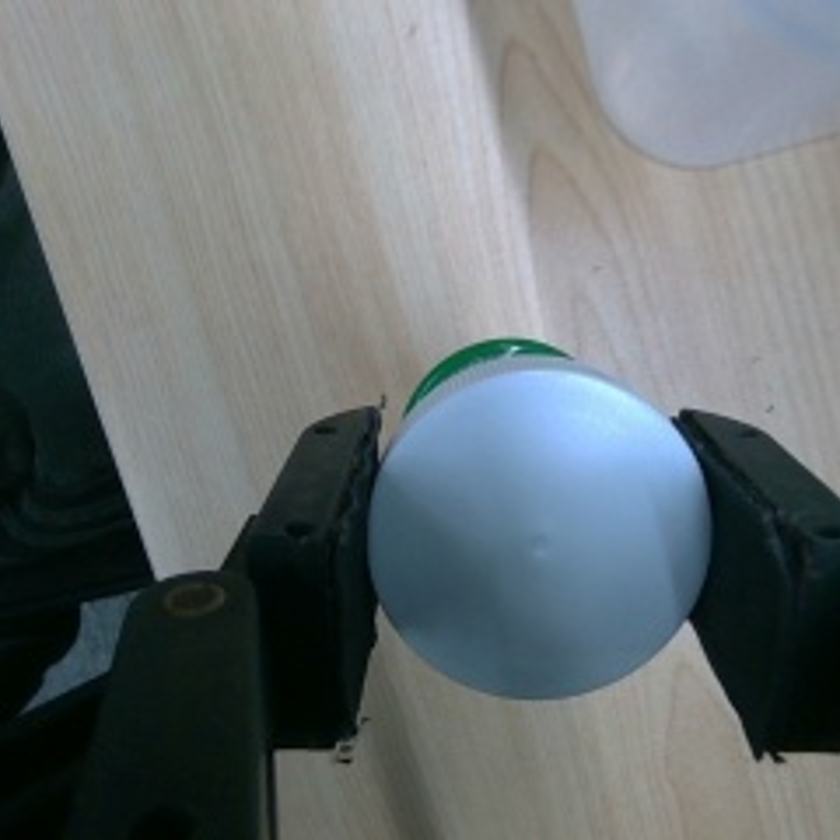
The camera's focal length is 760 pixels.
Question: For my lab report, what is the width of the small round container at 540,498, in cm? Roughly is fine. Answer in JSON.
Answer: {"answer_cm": 4}

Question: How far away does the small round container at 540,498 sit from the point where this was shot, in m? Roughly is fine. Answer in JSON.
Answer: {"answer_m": 0.09}

